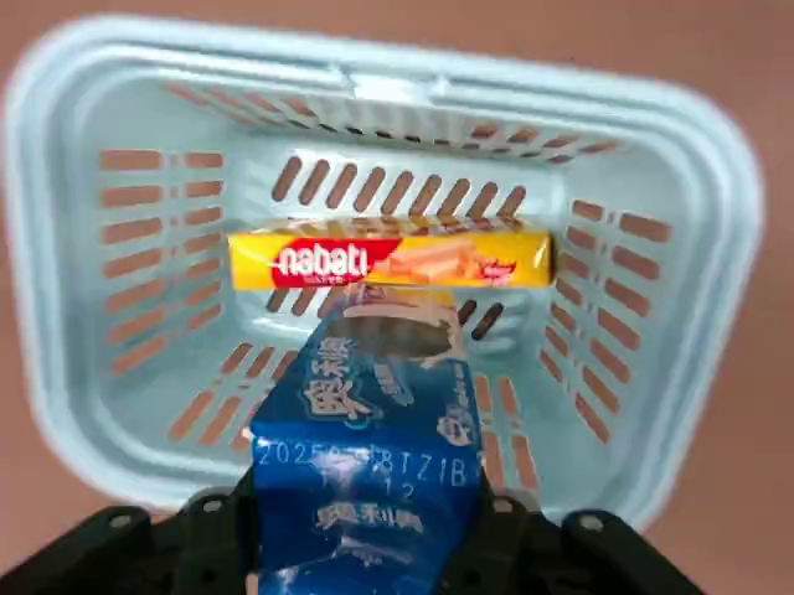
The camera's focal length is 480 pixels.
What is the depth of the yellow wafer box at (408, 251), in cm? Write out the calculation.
Real size ~ 19.9 cm
Edge pixels: (230, 253), (551, 251)
Size in the image = sqrt((551 - 230)**2 + (253 - 251)**2) = 321 px
Distance from the camera = focal length * real size / size in the image = 480 * 19.9 / 321 = 29.8 cm
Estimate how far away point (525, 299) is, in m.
0.39
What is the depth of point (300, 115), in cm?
27.9
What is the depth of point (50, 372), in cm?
23.5
